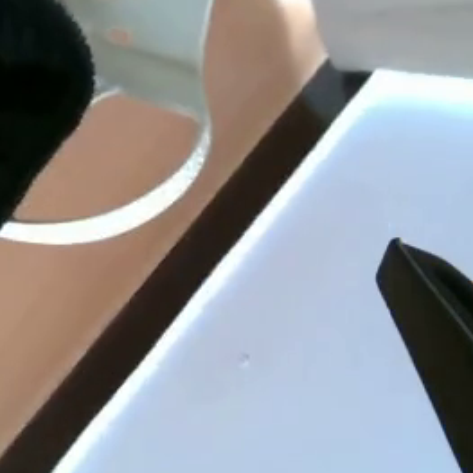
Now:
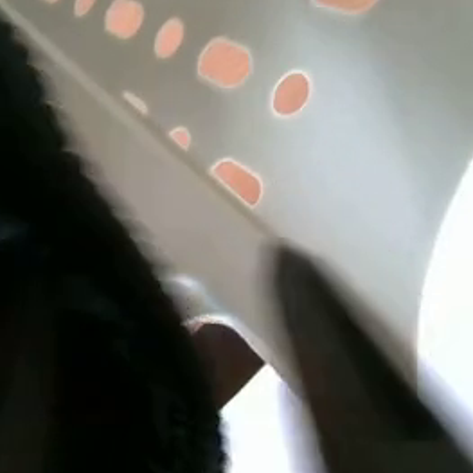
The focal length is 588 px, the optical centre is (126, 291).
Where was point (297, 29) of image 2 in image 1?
out of view
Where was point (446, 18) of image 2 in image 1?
out of view
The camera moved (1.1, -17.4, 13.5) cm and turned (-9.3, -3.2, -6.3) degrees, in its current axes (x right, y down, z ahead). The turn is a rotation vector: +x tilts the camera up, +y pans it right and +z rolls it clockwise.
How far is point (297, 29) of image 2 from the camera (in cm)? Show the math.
In image 1: out of view, so can't triangulate
Depth by eye ≈ 17.0 cm
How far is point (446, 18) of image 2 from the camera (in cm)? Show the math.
In image 1: out of view, so can't triangulate
Depth by eye ≈ 14.9 cm
